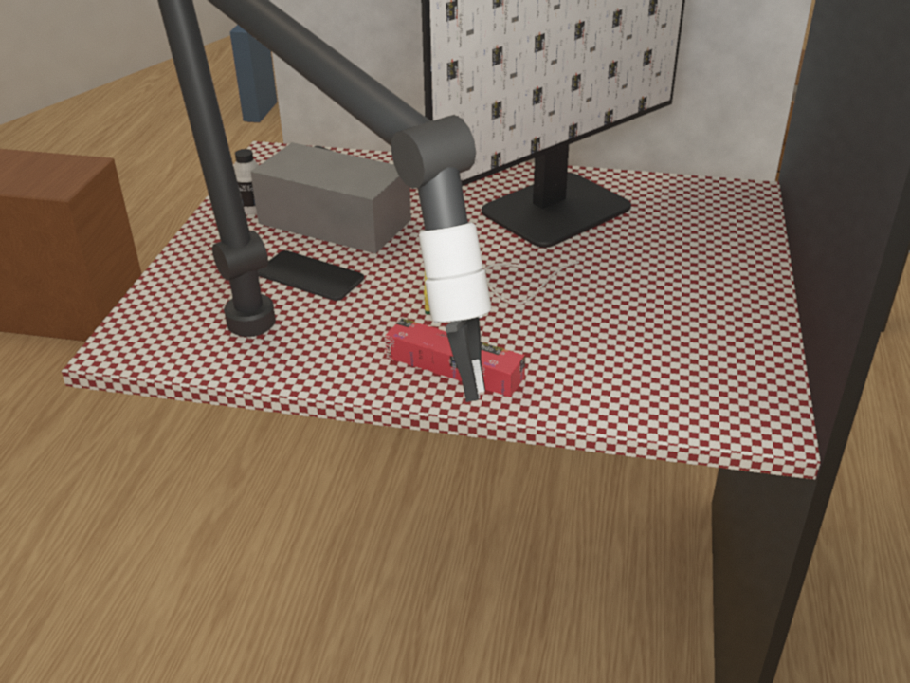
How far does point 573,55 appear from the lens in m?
1.513

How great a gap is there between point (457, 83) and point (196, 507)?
1.298 metres

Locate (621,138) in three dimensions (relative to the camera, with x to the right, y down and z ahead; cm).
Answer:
(33.2, -40.6, 194.6)

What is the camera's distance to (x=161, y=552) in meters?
2.152

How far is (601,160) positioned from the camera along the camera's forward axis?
1.983 m

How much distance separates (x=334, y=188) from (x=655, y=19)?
0.595m

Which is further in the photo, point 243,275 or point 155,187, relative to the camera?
point 155,187

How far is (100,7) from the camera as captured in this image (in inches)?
164.31

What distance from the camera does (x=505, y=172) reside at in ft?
5.858

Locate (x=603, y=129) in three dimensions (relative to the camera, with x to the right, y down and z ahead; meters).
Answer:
(0.250, -0.357, 1.642)

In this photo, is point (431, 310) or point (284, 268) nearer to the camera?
point (431, 310)

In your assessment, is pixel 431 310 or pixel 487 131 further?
pixel 487 131

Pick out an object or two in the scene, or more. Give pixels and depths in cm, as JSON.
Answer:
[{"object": "box", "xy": [439, 359], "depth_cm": 129.5}]

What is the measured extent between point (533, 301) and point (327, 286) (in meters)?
0.310

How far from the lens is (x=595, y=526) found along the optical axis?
2.197 m

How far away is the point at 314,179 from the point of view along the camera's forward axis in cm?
155.7

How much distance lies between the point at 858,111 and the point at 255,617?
1.490 metres

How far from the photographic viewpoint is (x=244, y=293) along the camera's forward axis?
4.443ft
